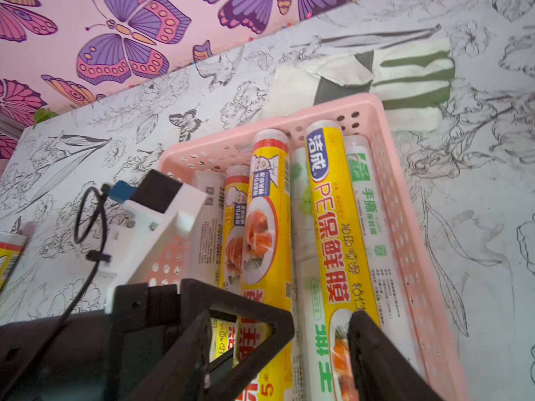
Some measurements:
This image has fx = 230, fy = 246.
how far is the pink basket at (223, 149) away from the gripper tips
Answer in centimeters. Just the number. 21.6
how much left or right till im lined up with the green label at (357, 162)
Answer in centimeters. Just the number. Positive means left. -7.7
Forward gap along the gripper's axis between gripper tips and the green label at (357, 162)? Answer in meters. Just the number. 0.161
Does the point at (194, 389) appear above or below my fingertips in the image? below
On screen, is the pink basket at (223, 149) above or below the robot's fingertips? above
